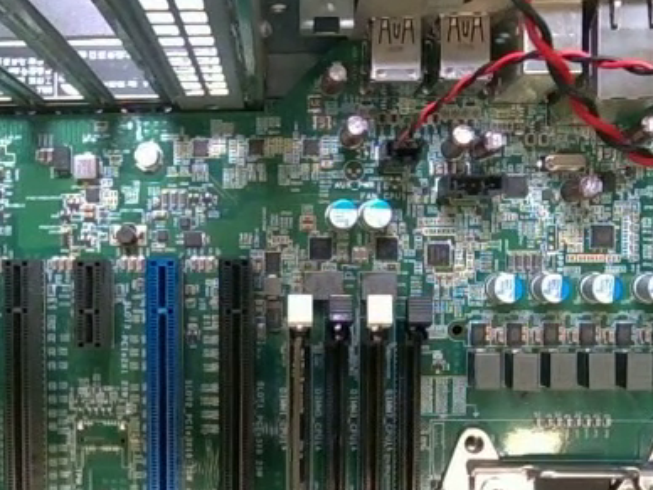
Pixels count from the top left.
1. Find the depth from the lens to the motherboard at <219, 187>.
19 cm
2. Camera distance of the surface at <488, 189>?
19 cm
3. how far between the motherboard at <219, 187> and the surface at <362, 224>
4 cm
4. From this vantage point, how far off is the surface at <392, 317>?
17 cm
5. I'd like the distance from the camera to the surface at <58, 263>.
19 cm
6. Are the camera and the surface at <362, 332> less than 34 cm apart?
yep
